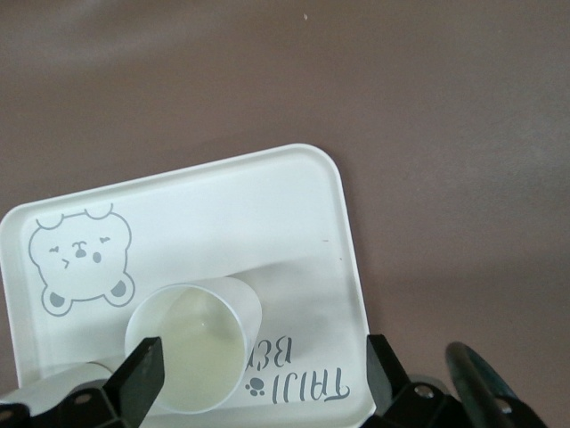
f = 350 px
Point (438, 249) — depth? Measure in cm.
26cm.
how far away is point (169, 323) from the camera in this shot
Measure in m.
0.25m.
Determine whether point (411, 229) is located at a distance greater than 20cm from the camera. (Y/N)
Y.
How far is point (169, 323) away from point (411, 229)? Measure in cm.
20cm.
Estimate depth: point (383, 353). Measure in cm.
13cm.
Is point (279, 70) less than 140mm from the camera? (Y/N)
N.
